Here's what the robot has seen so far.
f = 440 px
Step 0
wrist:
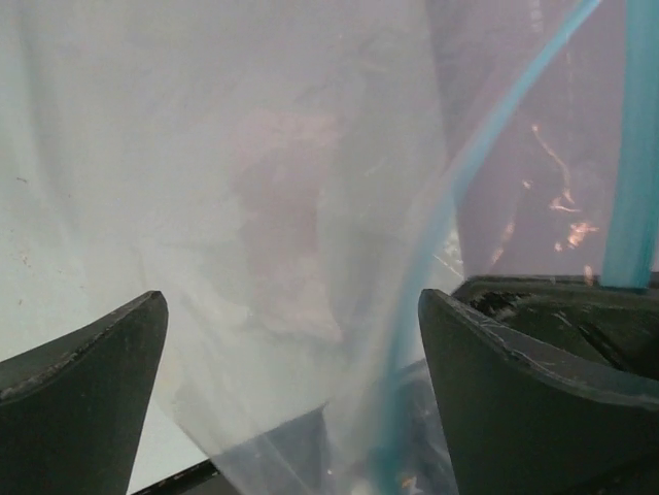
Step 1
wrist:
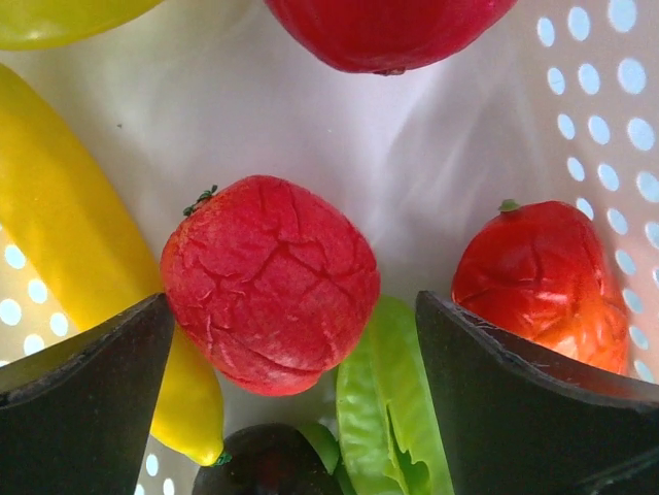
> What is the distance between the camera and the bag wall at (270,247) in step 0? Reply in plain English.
Close to 435 millimetres.
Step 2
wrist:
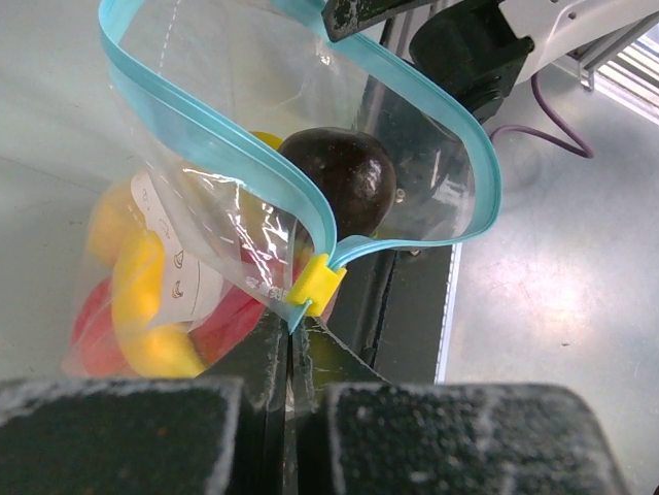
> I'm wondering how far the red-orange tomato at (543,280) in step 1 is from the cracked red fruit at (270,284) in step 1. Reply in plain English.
My estimate is 82 millimetres.
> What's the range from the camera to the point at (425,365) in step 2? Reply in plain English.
The camera is 387 millimetres from the point at (425,365) in step 2.
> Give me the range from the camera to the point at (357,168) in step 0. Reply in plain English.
About 532 millimetres.
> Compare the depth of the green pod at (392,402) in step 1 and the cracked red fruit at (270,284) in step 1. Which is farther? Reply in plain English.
Farther: the green pod
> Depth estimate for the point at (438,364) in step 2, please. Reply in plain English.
Approximately 391 millimetres.
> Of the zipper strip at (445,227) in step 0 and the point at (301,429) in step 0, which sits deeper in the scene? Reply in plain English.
The more distant is the zipper strip at (445,227) in step 0.
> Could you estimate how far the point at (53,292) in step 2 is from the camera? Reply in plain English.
About 295 millimetres from the camera.
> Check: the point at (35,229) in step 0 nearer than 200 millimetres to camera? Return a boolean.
False
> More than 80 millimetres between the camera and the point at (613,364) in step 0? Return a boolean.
True
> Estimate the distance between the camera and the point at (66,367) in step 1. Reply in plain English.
Close to 80 millimetres.
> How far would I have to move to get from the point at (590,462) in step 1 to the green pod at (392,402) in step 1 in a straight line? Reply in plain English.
Close to 100 millimetres.
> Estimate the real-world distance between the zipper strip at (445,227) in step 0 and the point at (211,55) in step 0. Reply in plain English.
397 millimetres
